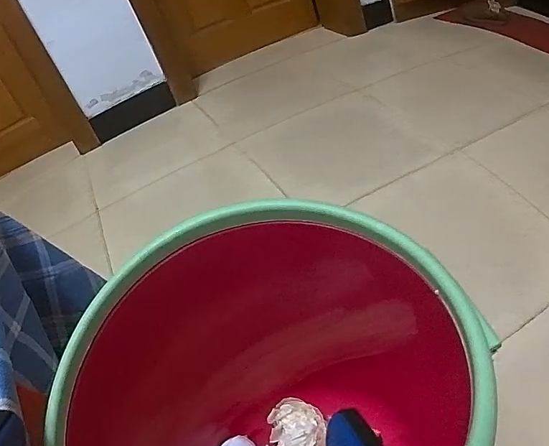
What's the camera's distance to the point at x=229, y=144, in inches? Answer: 56.5 inches
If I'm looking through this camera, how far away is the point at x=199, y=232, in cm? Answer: 28.4 centimeters
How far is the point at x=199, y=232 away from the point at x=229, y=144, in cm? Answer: 118.4 centimeters
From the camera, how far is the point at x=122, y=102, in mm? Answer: 1658 millimeters
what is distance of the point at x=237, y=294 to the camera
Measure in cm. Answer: 31.3 centimeters
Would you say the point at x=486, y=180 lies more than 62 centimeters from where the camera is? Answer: yes
